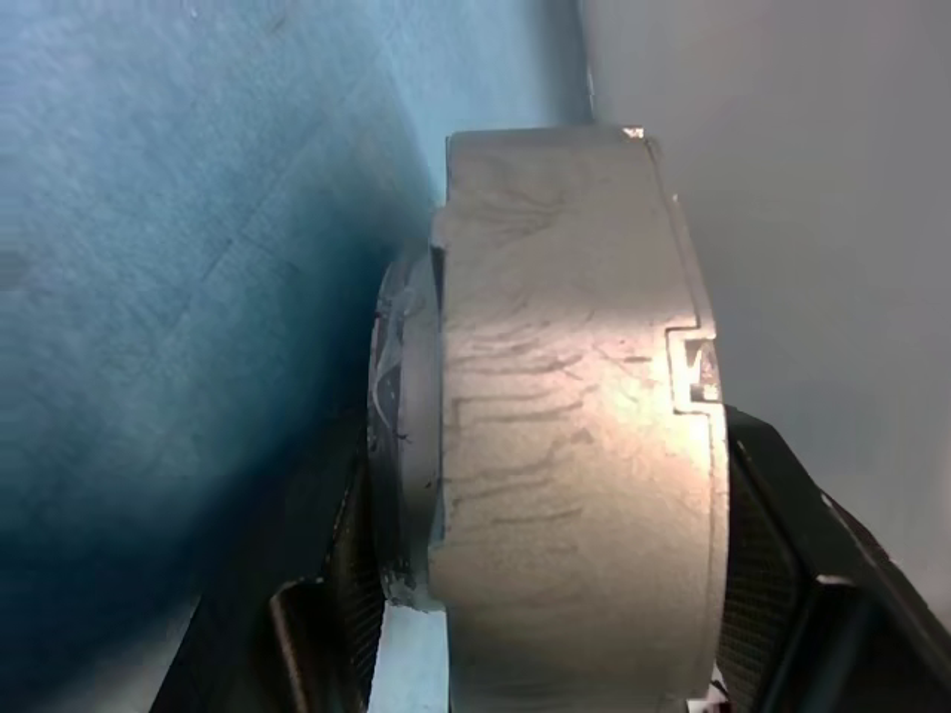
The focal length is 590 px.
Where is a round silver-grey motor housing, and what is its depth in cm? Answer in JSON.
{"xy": [572, 416], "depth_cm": 6.2}
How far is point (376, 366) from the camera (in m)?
0.077
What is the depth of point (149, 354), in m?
0.071
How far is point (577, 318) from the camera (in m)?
0.065
